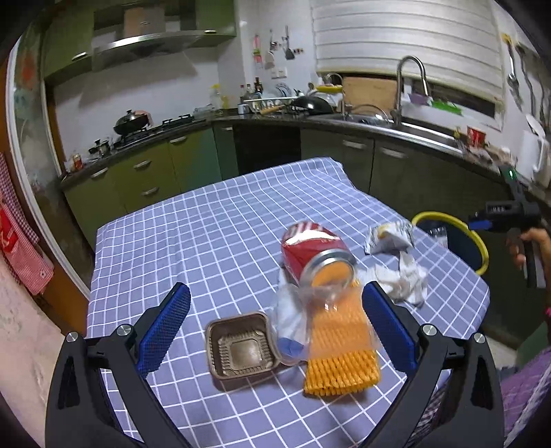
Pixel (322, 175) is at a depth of 0.542 m.
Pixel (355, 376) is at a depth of 0.133 m.
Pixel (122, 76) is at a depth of 1.122 m.
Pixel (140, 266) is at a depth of 0.308 m.
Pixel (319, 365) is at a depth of 0.159 m.
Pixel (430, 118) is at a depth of 0.862 m.
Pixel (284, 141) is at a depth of 1.108 m.
